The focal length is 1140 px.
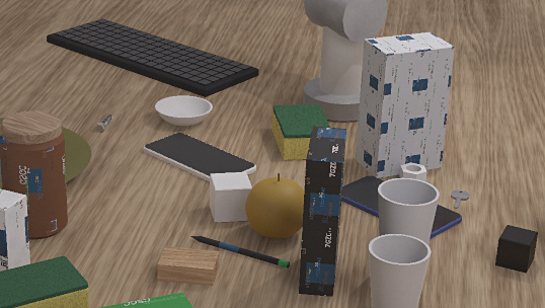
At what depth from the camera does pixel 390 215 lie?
49.38 inches

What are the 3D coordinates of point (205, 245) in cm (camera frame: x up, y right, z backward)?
(-10.8, -7.9, -135.0)

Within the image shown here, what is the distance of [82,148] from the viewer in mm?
1547

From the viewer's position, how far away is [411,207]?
48.79 inches

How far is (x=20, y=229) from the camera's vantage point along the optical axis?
1.263 meters

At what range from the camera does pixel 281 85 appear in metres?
1.826

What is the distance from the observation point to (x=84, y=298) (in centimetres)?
120.1

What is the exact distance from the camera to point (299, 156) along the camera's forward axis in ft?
5.150

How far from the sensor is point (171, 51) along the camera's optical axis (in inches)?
74.94

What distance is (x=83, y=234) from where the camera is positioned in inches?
53.72
